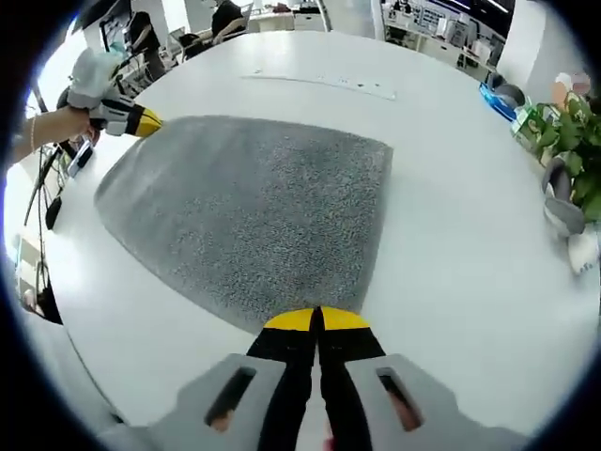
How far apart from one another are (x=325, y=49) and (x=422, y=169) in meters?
0.45

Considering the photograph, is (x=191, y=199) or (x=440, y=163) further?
(x=440, y=163)

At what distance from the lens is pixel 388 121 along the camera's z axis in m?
0.22

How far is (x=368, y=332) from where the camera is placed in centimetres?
8.0

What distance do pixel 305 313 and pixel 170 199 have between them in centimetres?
14.7

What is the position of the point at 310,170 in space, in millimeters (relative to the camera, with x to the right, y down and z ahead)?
(0, -37, 148)

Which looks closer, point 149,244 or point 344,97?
point 149,244

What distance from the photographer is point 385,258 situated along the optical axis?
13.7cm

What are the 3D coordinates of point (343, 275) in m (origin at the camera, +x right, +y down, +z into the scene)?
(0.020, 0.035, 0.120)

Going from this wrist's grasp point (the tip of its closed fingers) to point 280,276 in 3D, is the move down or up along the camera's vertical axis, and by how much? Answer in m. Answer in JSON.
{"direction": "up", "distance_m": 0.020}

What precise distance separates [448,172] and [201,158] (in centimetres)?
26.0

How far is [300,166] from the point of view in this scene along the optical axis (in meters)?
0.15

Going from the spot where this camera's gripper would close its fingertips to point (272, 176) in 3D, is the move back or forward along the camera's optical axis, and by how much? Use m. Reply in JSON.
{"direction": "forward", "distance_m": 0.019}

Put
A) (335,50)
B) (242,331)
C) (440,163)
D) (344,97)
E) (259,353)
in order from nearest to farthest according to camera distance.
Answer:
(259,353)
(242,331)
(440,163)
(344,97)
(335,50)

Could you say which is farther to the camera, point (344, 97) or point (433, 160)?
point (344, 97)

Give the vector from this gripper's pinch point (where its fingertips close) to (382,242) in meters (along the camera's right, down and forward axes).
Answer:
(0.043, -0.038, 0.016)

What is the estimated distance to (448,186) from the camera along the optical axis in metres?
0.17

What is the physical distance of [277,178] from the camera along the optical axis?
0.481ft

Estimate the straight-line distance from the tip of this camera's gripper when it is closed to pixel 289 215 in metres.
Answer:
0.06

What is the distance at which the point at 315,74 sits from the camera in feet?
0.93

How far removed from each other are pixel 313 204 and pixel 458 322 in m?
0.15

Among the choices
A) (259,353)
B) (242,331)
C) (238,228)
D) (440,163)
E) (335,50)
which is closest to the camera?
(259,353)

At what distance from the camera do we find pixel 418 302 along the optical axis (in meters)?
0.12

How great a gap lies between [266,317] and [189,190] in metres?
0.12

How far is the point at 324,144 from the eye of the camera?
15.9cm

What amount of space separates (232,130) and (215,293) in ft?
0.50

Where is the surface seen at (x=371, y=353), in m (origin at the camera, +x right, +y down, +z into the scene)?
(0.025, 0.055, 0.064)
